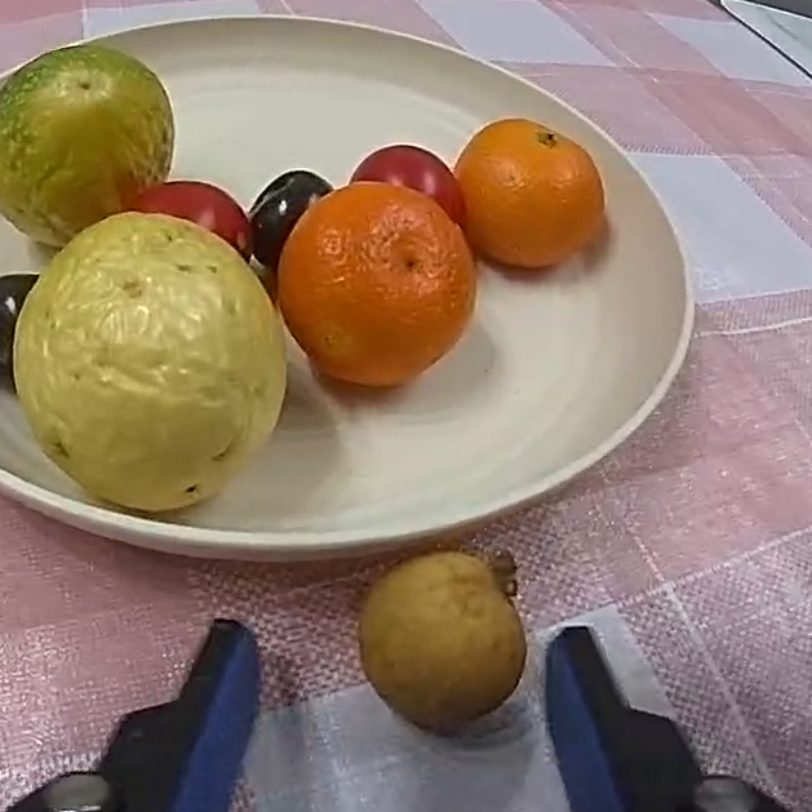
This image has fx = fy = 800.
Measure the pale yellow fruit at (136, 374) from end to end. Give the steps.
Physical size ~ 4.4 cm
Edge pixels: (51, 459), (246, 265)
Size in the image = sqrt((246 - 51)**2 + (459 - 265)**2) = 275 px
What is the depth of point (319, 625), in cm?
13.7
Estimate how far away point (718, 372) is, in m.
0.197
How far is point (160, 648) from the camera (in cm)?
12.9
